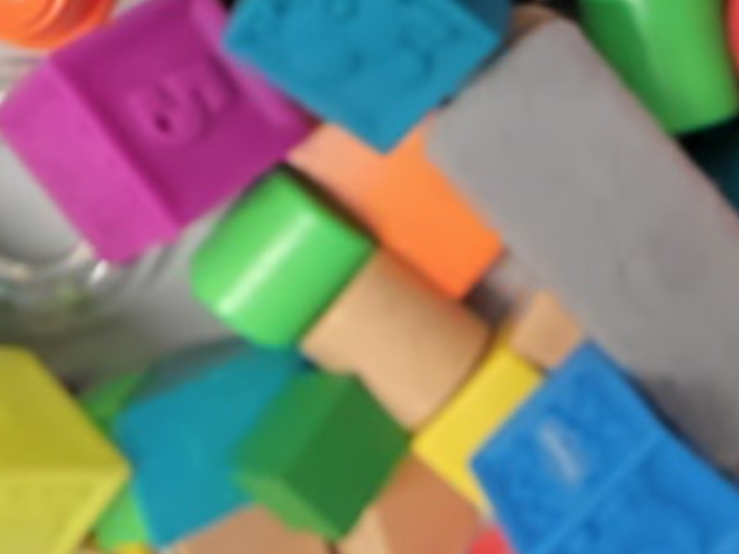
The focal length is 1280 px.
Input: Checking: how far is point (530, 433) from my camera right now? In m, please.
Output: 0.359m.
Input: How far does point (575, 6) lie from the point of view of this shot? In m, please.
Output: 0.387m.
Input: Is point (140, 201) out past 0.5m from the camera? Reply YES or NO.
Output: NO.
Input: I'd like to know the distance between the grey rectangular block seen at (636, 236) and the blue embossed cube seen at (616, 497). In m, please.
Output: 0.069m.
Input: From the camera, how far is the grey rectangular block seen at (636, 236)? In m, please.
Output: 0.335m.
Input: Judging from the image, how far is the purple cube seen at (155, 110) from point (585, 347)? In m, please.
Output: 0.134m.
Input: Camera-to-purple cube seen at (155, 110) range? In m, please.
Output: 0.352m.
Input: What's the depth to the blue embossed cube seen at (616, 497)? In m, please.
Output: 0.324m.
